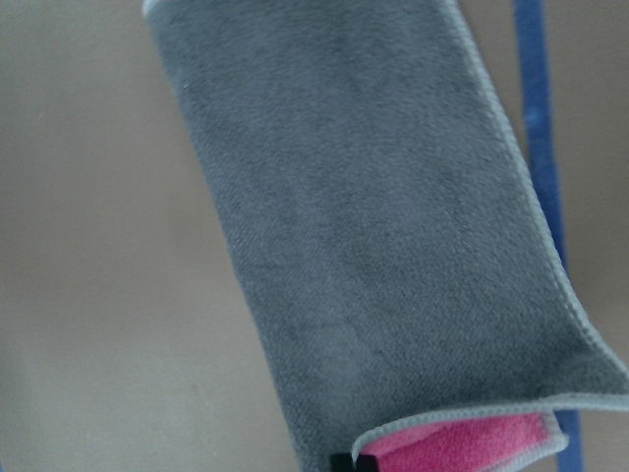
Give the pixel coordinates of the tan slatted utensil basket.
No tan slatted utensil basket in view, so I can't say.
